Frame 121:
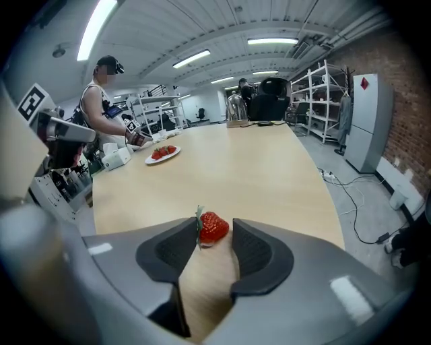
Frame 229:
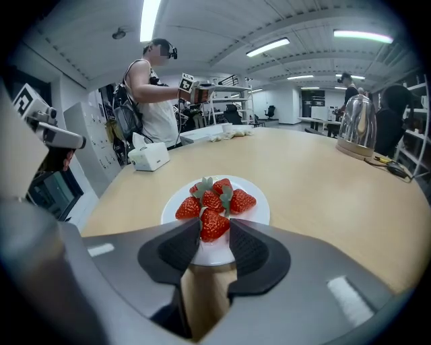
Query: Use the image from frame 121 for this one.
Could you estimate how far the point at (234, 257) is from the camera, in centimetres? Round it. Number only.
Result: 8
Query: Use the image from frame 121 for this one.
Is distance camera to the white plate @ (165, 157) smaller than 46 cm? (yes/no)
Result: Yes.
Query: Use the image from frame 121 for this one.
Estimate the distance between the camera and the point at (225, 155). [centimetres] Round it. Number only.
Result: 29
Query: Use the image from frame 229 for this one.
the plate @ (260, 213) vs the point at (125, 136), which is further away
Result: point at (125, 136)
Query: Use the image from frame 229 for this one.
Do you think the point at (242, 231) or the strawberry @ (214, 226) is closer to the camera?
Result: point at (242, 231)
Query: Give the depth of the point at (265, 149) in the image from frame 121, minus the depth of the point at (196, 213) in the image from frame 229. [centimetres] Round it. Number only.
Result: 17
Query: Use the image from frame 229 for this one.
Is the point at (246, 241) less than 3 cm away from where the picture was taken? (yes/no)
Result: No.
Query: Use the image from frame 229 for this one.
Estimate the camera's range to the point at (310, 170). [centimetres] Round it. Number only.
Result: 18
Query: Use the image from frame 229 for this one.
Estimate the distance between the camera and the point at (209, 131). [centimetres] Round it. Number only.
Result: 93
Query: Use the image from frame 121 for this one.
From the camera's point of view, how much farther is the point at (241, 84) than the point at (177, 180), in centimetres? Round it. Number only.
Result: 162
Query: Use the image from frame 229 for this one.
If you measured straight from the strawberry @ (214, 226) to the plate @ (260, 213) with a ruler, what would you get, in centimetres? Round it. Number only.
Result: 6
